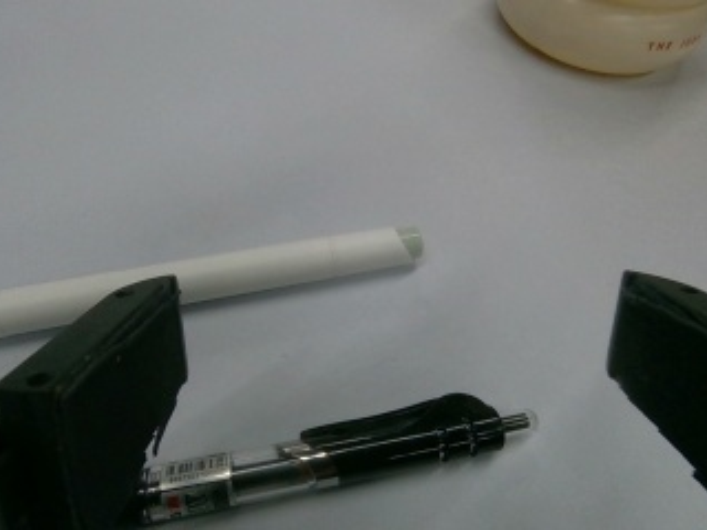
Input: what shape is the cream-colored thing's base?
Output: it's round, with a curved bottom edge.
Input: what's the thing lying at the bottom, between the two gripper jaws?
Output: a click pen
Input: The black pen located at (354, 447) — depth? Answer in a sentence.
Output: The distance from the camera to the black pen located at (354, 447) is 11.6 centimetres.
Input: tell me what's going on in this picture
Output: a gripper's two dark jaws are open over a plain pale surface. a click pen with a black and clear body lies near the bottom, and a slim white stick-like object with a pale greenish tip lies above it. part of a cream-colored container shows in the top right corner.
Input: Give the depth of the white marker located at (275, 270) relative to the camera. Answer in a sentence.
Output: The camera sees the white marker located at (275, 270) at a depth of 14.2 centimetres.
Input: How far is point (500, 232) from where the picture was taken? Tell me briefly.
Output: The depth at point (500, 232) is 17.0 centimetres.
